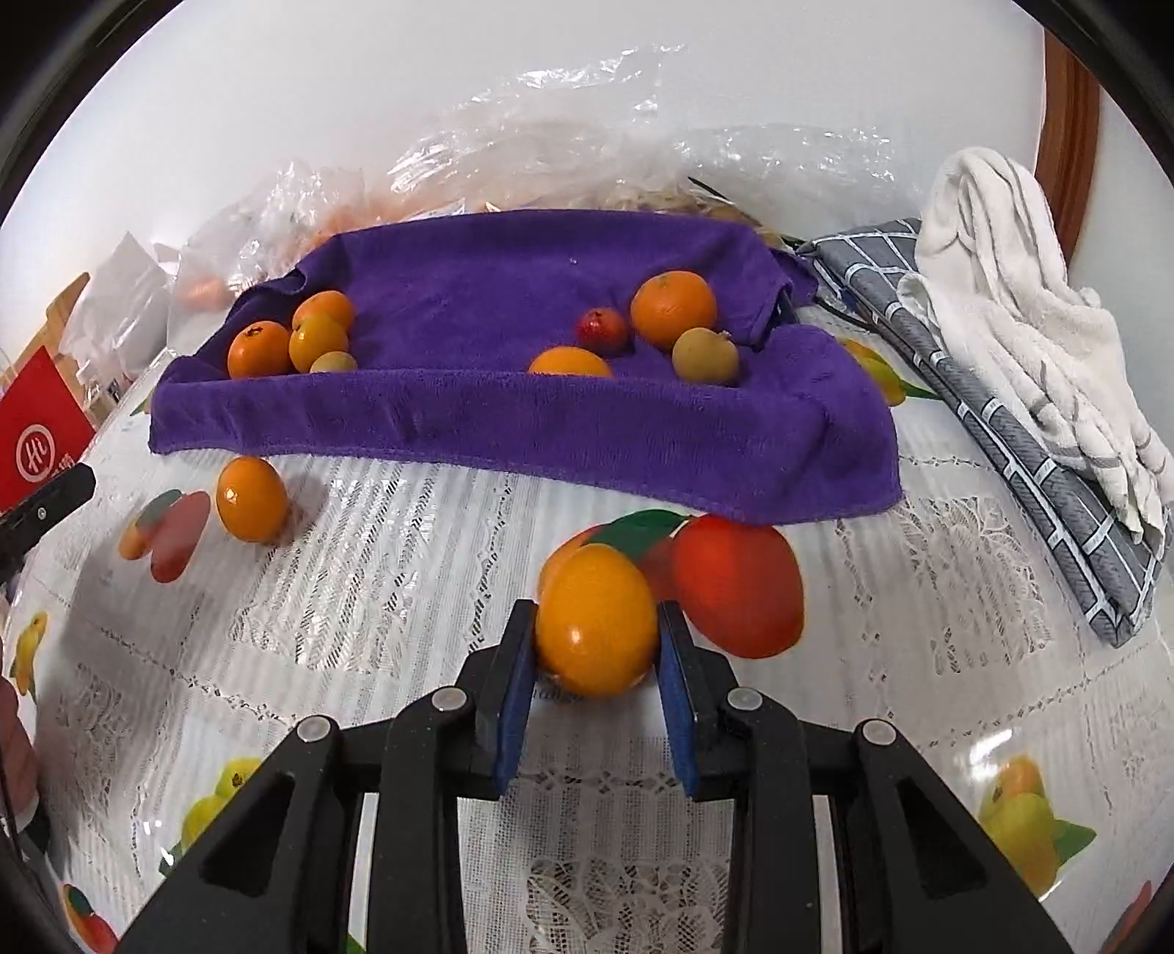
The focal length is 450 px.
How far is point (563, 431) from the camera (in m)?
0.149
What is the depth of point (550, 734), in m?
0.108
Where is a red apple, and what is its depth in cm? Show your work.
Pixel: (605, 332)
Edges: (575, 332), (630, 332)
Span in the image = 630 − 575 = 55 px
Actual span ≈ 2.5 cm
Depth = focal length × actual span / span in the image = 450 × 2.5 / 55 = 20.5 cm
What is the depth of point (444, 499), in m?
0.157
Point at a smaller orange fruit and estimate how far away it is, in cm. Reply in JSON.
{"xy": [250, 492], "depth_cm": 13.0}
